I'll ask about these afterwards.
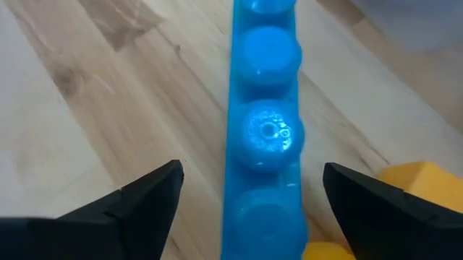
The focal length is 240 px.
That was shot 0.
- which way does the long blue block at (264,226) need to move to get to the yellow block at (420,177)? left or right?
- right
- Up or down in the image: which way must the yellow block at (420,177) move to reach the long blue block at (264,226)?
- down
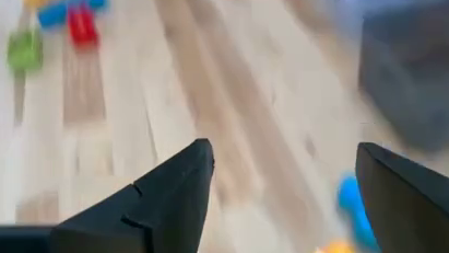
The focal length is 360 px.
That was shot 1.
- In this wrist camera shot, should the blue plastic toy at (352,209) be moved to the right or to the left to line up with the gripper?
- left
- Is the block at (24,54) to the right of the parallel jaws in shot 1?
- no
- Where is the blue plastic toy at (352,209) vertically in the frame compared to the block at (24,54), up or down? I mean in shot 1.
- down
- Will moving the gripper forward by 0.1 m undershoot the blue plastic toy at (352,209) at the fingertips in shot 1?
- yes
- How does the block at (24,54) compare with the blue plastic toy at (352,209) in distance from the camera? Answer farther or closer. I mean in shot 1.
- farther
